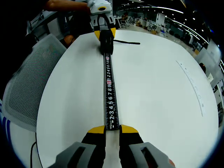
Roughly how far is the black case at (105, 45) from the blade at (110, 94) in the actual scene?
It comes to 6.8 inches.
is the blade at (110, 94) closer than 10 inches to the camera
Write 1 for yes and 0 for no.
1
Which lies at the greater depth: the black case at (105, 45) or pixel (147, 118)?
That would be the black case at (105, 45).
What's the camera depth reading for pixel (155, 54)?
Approximately 10.4 inches.
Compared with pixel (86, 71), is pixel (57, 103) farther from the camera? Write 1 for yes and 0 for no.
0
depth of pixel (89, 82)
About 7.3 inches.
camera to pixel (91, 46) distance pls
Somewhere near 11.6 inches.
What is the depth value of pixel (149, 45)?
About 12.3 inches from the camera.
